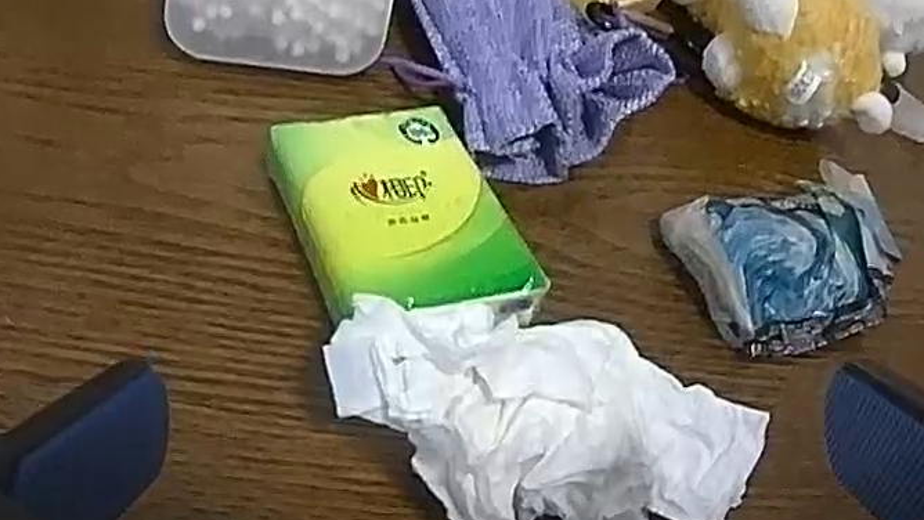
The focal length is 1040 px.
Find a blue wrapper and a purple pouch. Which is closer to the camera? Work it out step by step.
Blue wrapper: at (782, 270), depth ≈ 26.4 cm
Purple pouch: at (519, 35), depth ≈ 30.4 cm
Comparison: 26.4 < 30.4
Answer: blue wrapper
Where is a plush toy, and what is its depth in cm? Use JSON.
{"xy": [796, 7], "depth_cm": 31.0}
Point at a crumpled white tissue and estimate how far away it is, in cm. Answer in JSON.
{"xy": [560, 429], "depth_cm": 19.7}
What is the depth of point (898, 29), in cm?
37.6
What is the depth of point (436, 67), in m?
0.324
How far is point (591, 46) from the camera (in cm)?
29.1
